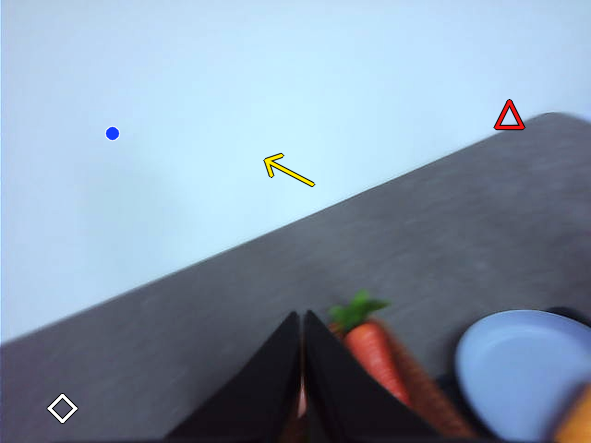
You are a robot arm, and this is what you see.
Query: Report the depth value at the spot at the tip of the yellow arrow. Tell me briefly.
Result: Depth: 71.7cm.
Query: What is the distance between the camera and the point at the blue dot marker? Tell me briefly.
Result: Estimated at 57.4cm.
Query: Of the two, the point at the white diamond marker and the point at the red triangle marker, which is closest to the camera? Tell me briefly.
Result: The point at the white diamond marker.
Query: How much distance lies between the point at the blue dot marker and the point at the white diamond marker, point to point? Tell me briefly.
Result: It comes to 37.7cm.
